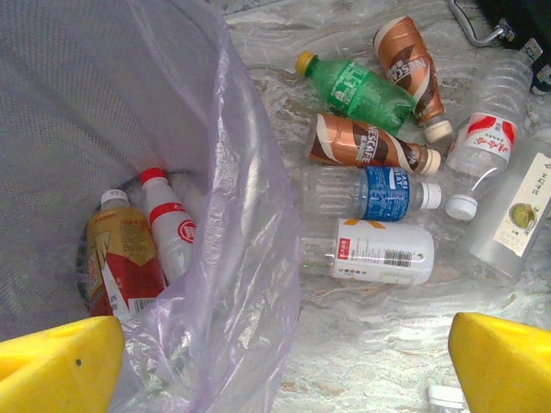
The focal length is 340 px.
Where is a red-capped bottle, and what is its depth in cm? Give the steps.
Position in the image: (172, 232)
Opposite edges: (152, 229), (191, 217)
Apparent size = √((191 - 152)² + (229 - 217)²) = 41 px
Physical size ≈ 4.5 cm
Depth = focal length · physical size / apparent size = 340 · 4.5 / 41 = 37.3 cm
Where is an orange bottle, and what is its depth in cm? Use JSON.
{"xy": [120, 262], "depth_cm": 33.0}
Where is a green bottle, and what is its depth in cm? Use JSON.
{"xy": [362, 86], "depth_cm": 41.1}
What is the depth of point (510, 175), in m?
0.382
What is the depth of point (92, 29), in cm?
21.8
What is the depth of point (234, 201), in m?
0.123
